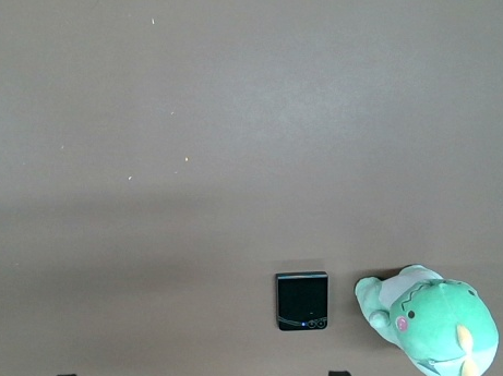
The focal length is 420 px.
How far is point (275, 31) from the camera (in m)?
0.533
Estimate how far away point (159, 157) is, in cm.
56.6
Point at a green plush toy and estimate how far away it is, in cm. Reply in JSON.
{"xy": [436, 317], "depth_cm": 42.9}
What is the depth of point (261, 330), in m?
0.615
